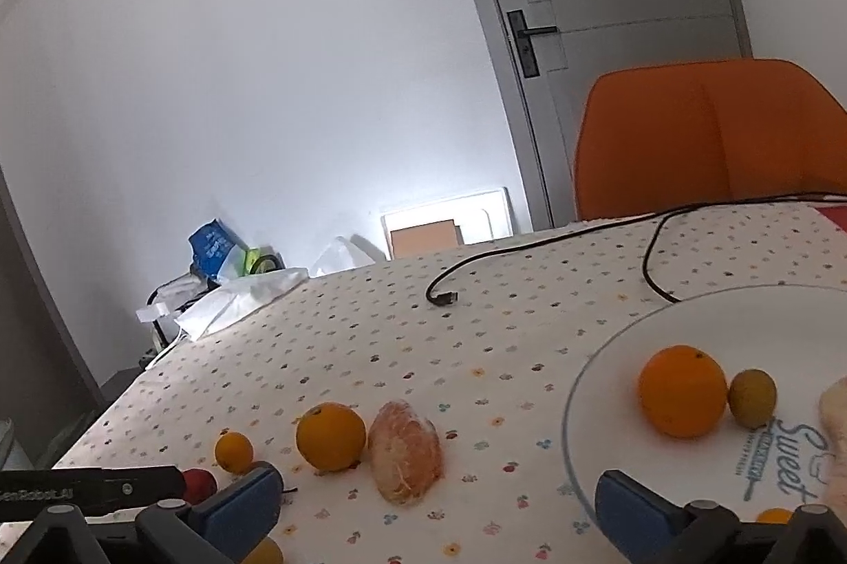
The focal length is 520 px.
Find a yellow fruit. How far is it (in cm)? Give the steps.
Position in the image: (330, 435)
Opposite edges: (296, 437), (366, 437)
Size in the image = 366 − 296 = 70 px
True size ≈ 3.9 cm
Depth = focal length × true size ÷ size in the image = 520 × 3.9 ÷ 70 = 29.0 cm
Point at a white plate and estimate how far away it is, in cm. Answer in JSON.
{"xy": [808, 335], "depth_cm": 21.9}
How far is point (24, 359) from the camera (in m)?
2.011
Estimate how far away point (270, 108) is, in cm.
167.7
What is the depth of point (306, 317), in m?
0.507
